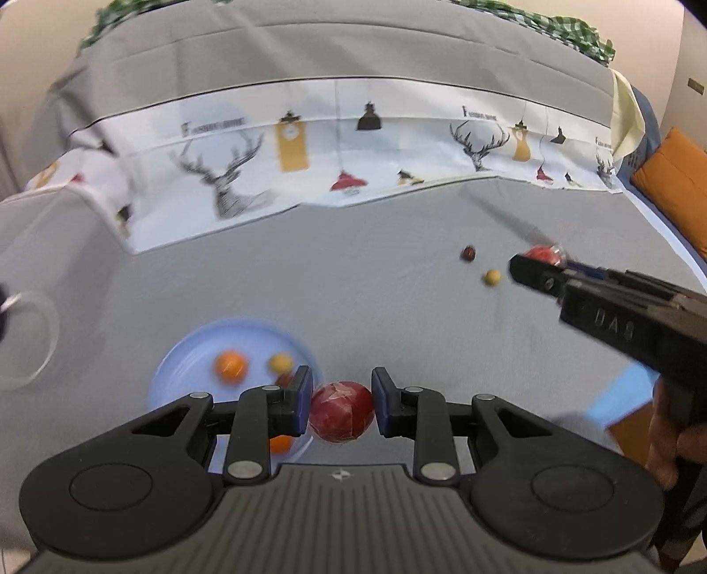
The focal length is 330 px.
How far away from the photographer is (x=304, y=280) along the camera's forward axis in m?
0.468

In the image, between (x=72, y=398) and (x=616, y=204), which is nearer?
(x=72, y=398)

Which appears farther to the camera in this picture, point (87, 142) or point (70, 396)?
point (87, 142)

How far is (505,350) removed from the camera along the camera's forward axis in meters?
0.400

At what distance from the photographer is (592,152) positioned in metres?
0.772

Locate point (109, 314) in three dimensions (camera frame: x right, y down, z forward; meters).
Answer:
(-0.318, 0.027, 0.363)

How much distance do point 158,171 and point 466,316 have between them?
58.8 cm

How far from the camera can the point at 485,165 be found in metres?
0.733

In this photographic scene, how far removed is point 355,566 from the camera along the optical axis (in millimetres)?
37

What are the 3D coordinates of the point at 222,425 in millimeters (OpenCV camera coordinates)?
(-38, 41, 92)

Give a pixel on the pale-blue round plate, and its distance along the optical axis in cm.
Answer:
(177,367), 34.1 cm

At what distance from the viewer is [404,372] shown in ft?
1.229

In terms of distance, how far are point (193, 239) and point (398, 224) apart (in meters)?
0.360

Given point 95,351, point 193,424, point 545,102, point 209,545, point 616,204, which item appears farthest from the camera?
point 616,204

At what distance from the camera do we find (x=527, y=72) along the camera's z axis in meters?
0.608

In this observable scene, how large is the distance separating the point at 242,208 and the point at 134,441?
1.847 ft

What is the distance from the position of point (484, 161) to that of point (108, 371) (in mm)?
874

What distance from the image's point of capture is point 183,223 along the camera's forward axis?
54.0 centimetres
